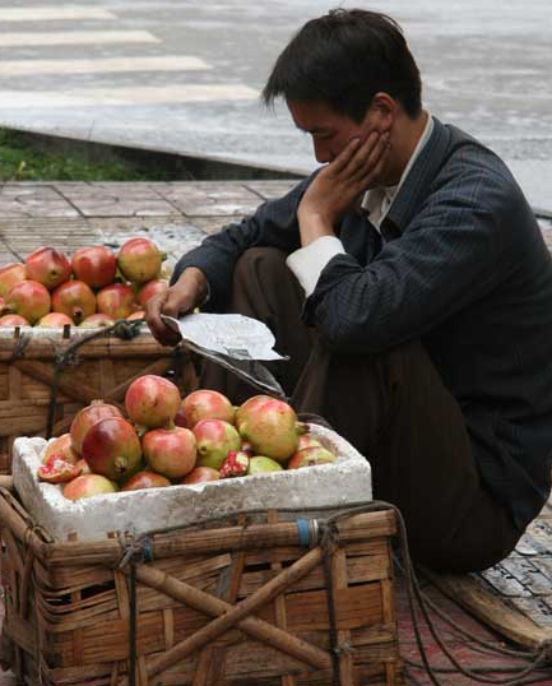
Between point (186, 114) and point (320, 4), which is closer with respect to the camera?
point (186, 114)

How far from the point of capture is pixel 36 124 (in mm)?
21832

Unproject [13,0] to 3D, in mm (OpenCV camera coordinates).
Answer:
(-2155, -2808, 31531)

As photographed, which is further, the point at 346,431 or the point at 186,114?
the point at 186,114

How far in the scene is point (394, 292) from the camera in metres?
7.94

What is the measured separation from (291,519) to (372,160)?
1301 mm

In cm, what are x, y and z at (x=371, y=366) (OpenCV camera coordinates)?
(20, 5, 809)

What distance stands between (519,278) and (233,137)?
533 inches

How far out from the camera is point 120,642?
709cm

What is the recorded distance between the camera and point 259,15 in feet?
104

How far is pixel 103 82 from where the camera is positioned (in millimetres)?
25121

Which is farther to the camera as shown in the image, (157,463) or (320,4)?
(320,4)

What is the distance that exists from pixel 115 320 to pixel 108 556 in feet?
10.3

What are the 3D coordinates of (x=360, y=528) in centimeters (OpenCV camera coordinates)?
(16, 35, 727)

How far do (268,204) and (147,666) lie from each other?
259cm

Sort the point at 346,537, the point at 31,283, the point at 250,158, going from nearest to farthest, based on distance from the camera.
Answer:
the point at 346,537, the point at 31,283, the point at 250,158

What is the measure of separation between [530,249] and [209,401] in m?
0.88

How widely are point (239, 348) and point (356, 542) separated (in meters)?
1.16

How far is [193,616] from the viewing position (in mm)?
7173

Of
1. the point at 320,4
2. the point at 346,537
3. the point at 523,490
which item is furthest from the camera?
the point at 320,4

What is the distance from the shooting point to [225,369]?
28.9 ft

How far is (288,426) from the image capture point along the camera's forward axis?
758cm

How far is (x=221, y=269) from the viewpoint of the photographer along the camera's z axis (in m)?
9.25
